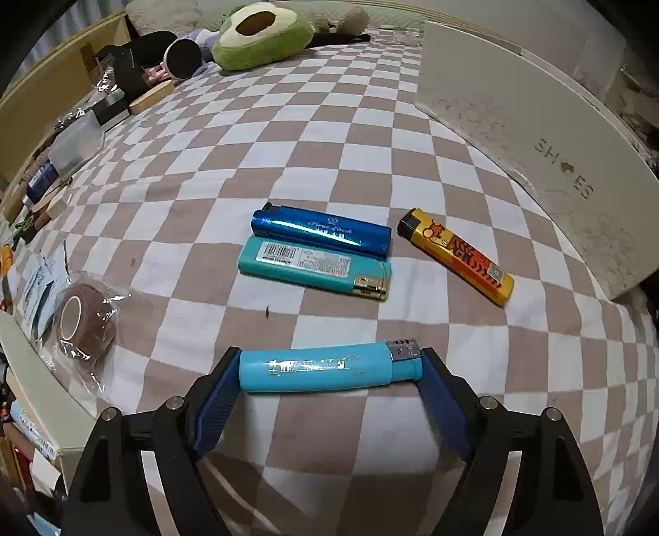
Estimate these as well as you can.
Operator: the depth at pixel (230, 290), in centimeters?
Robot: 13.0
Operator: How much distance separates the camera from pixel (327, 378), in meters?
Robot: 0.102
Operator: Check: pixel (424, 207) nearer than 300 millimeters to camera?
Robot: Yes
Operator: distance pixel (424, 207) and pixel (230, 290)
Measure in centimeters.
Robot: 13.3
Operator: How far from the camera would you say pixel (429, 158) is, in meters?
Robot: 0.185
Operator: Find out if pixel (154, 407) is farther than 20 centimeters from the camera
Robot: No
